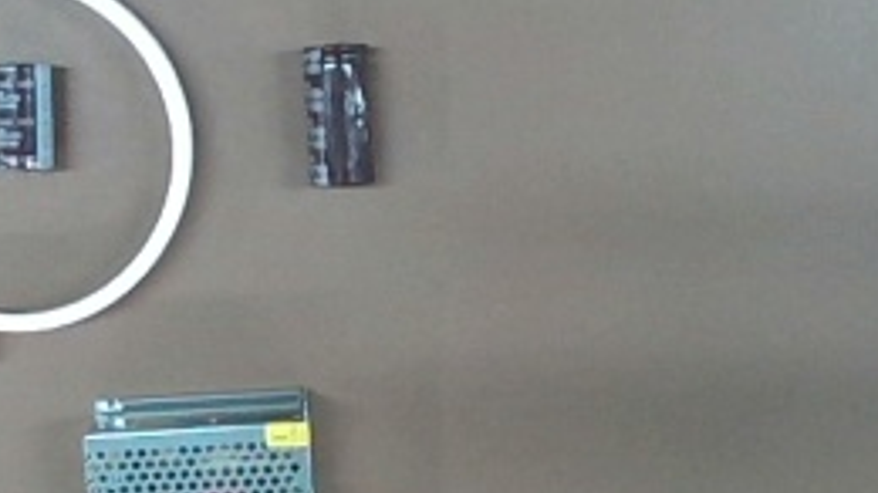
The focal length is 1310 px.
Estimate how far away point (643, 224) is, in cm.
59.5
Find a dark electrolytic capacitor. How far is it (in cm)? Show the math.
Pixel: (342, 106)
Edge pixels: (337, 44), (342, 183)
Apparent size = sqrt((342 - 337)^2 + (183 - 44)^2) = 139 px
True size: about 6.0 cm
Depth = focal length * true size / apparent size = 1310 * 6.0 / 139 = 56.5 cm
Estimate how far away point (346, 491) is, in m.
0.611
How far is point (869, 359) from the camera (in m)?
0.600
